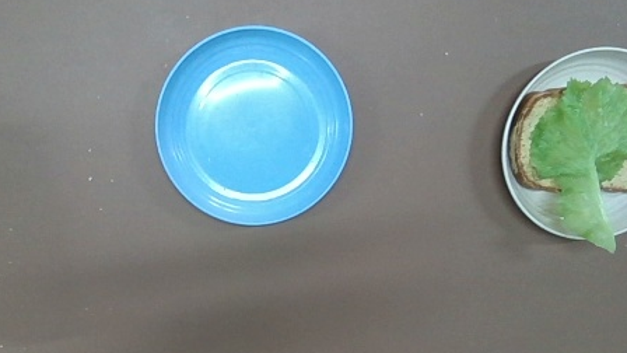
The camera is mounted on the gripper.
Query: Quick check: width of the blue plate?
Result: 19.9 cm
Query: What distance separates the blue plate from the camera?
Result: 56.1 cm
